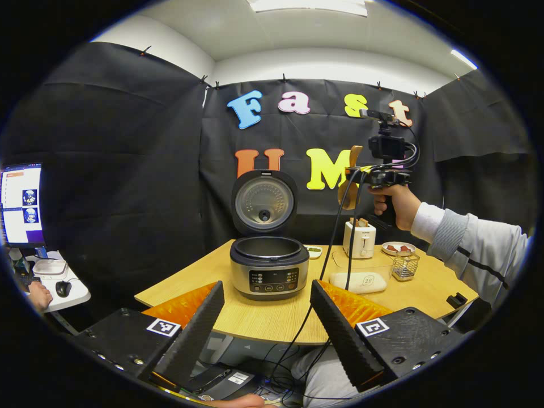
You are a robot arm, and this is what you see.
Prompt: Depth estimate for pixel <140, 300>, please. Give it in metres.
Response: 0.332 m

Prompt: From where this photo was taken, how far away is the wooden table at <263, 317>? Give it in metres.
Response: 0.352 m

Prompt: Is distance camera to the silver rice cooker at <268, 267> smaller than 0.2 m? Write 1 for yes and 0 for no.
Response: 0

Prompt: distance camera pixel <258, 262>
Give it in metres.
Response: 0.420 m

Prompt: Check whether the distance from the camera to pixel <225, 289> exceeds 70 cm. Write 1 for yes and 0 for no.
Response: 0

